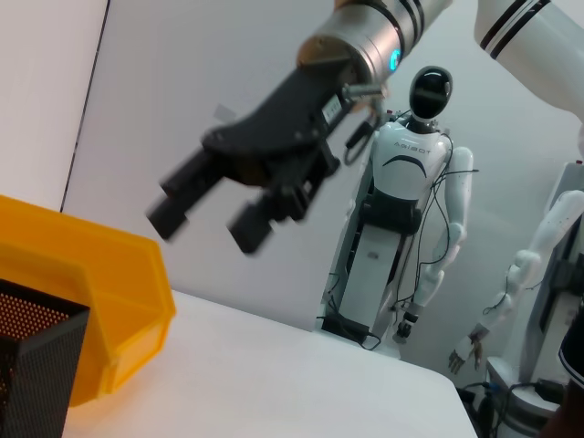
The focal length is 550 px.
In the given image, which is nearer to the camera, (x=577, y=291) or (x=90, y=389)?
(x=90, y=389)

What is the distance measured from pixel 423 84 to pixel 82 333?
2008mm

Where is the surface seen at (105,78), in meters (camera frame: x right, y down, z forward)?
(-0.256, -0.203, 0.795)

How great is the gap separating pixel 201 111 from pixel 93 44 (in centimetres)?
17.3

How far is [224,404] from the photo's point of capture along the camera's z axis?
50.4cm

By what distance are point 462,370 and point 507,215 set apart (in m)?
0.82

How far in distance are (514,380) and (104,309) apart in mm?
2506

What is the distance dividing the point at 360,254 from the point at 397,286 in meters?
0.23

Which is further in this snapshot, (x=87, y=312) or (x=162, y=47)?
(x=162, y=47)

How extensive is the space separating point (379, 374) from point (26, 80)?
0.55 m

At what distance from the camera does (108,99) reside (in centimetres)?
79.8

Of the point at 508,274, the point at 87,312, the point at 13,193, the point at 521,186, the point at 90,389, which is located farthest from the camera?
the point at 521,186

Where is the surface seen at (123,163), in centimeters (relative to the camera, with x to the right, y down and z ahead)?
(-23.4, -8.3, 80.5)

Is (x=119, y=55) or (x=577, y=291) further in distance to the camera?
(x=577, y=291)

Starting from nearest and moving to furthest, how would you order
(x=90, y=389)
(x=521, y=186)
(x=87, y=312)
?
1. (x=87, y=312)
2. (x=90, y=389)
3. (x=521, y=186)

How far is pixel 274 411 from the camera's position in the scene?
20.29 inches

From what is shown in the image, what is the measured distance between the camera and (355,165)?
0.77 metres

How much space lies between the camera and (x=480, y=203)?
9.056 ft

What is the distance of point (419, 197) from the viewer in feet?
7.77

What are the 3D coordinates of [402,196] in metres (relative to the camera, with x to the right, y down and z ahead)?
(0.496, -0.104, 2.363)

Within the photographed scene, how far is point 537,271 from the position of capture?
236.0 centimetres

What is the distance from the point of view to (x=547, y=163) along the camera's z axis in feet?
8.89

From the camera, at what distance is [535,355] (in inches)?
100.58
